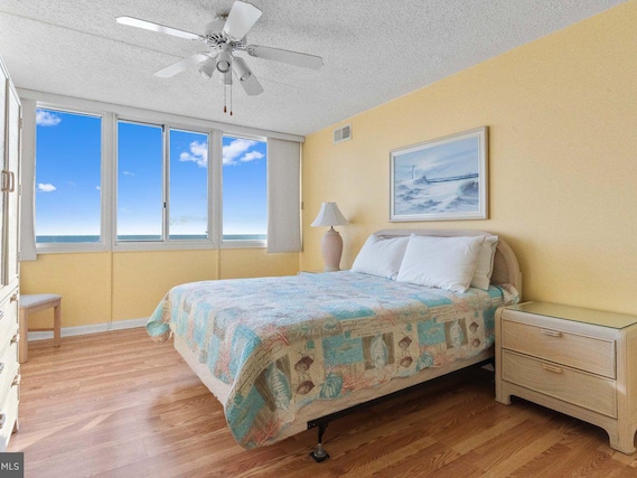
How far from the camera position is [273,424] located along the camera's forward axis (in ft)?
4.65

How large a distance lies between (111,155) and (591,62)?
4377 mm

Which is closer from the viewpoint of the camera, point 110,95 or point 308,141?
point 110,95

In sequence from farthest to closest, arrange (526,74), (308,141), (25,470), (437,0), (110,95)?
(308,141) → (110,95) → (526,74) → (437,0) → (25,470)

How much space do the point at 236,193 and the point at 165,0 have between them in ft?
9.20

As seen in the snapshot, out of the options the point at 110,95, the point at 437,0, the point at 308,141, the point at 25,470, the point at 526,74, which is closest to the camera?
the point at 25,470

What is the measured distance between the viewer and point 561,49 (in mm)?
2388

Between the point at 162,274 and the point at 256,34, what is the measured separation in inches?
115

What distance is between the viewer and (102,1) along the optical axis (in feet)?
6.53

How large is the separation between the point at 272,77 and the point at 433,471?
120 inches

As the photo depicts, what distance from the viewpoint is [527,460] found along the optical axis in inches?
65.9

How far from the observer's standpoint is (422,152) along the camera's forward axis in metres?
3.30

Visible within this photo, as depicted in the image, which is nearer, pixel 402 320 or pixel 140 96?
pixel 402 320

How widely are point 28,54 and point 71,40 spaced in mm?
508

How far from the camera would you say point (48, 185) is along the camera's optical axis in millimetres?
3494

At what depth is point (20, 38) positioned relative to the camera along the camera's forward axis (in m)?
2.34

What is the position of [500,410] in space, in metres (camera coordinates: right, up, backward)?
(1.13, -1.07, -2.15)

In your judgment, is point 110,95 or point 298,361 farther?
point 110,95

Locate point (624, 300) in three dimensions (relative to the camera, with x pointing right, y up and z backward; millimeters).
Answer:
(1850, -373, -2135)

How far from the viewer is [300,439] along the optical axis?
5.92 feet

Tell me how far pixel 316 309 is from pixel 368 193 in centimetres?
243

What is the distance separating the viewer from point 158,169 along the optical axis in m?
4.08

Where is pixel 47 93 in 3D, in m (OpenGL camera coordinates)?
(-2.73, 1.47, -3.29)
